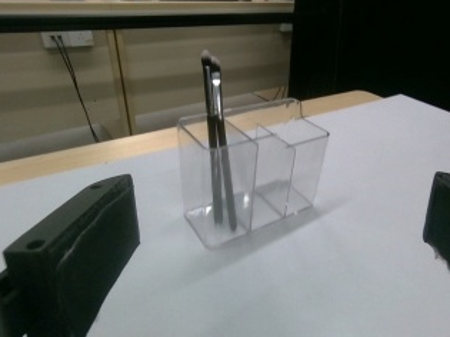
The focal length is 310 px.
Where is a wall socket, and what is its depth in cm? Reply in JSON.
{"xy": [76, 39], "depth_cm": 118.3}
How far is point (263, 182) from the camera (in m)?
0.263
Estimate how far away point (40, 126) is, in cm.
125.9
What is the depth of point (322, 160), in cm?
29.7
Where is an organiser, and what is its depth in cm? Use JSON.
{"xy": [269, 159], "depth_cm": 25.3}
